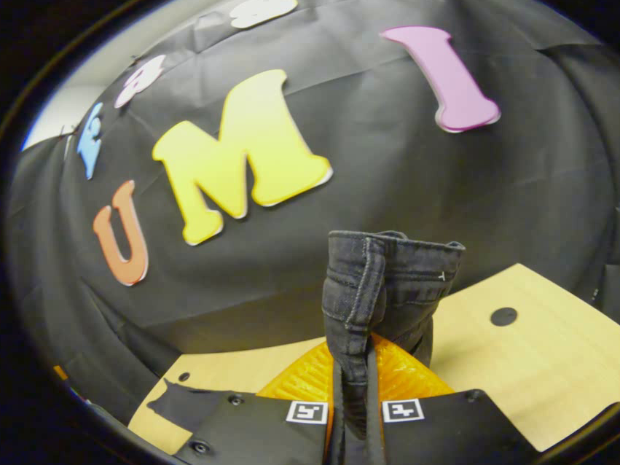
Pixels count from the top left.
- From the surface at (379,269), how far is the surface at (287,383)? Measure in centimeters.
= 7.2
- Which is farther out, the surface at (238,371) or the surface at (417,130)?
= surface at (238,371)
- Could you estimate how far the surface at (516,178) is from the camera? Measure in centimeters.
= 38.1
